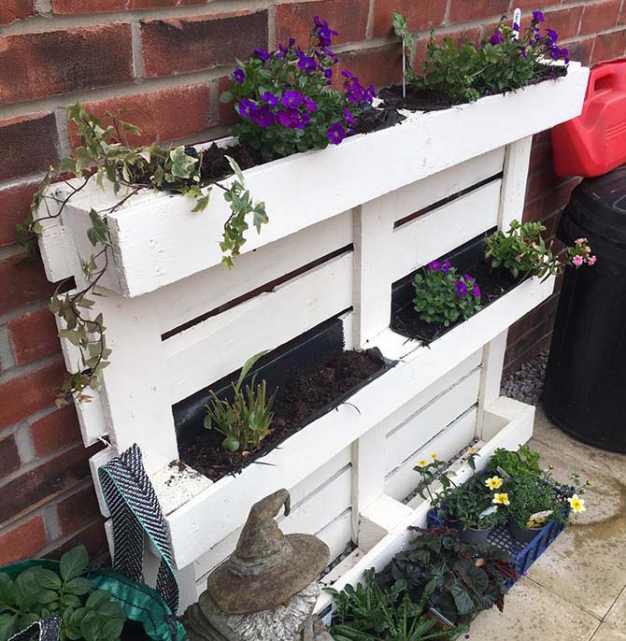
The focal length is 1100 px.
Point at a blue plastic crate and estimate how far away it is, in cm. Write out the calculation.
Position in the image: (514, 546)
Endpoints: (428, 526), (547, 548)
Span in pixels = √((547 − 428)² + (548 − 526)²) = 121 px
True span ≈ 25.7 cm
Distance from the camera = focal length × true span ÷ span in pixels = 1100 × 25.7 ÷ 121 = 233.6 cm
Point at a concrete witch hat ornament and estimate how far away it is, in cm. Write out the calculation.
Position in the image: (266, 562)
Endpoints: (224, 611), (290, 499)
Span in pixels = √((290 − 224)² + (611 − 499)²) = 130 px
True span ≈ 19.1 cm
Distance from the camera = focal length × true span ÷ span in pixels = 1100 × 19.1 ÷ 130 = 161.6 cm
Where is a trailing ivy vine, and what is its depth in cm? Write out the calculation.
Position in the image: (126, 182)
Endpoints: (56, 401), (157, 146)
Span in pixels = √((157 − 56)² + (401 − 146)²) = 274 px
True span ≈ 37.3 cm
Distance from the camera = focal length × true span ÷ span in pixels = 1100 × 37.3 ÷ 274 = 149.7 cm
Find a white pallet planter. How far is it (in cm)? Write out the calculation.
Position in the image: (310, 292)
Endpoints: (101, 505), (587, 71)
Span in pixels = √((587 − 101)² + (505 − 71)²) = 652 px
True span ≈ 112.1 cm
Distance from the camera = focal length × true span ÷ span in pixels = 1100 × 112.1 ÷ 652 = 189.1 cm
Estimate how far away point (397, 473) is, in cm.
238.5
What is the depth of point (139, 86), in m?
1.55
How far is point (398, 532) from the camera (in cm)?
222.5
